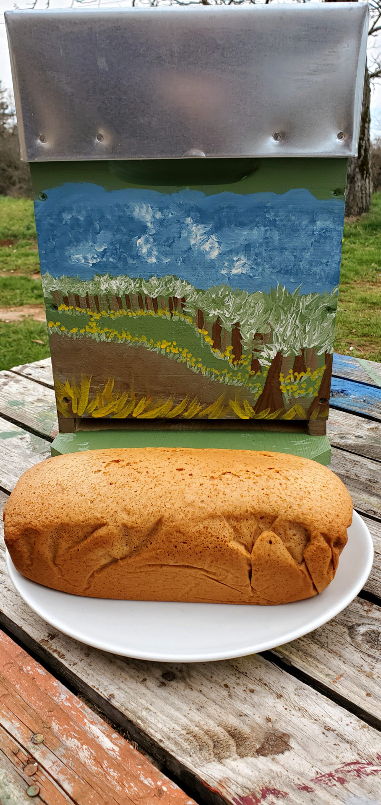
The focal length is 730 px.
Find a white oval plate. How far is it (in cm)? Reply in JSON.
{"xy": [197, 621], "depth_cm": 54.3}
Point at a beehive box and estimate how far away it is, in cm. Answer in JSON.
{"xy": [190, 203], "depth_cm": 66.8}
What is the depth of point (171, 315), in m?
0.709
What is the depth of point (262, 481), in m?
0.564
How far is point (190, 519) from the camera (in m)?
0.552
